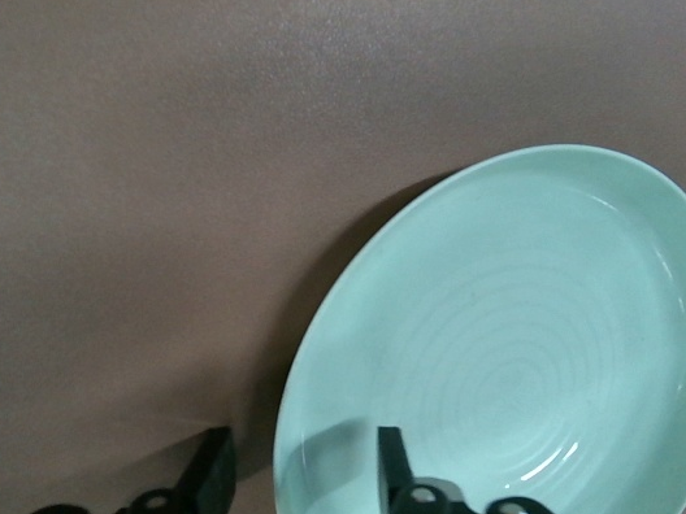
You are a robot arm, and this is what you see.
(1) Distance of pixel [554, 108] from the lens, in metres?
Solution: About 0.163 metres.
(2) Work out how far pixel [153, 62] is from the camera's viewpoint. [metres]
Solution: I'd say 0.122 metres.
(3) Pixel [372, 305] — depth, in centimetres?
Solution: 15.4 centimetres, roughly.
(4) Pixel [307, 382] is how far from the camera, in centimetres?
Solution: Maybe 15.0 centimetres.
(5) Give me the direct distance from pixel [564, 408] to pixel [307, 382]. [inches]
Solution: approx 4.1 inches
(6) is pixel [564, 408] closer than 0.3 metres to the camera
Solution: yes
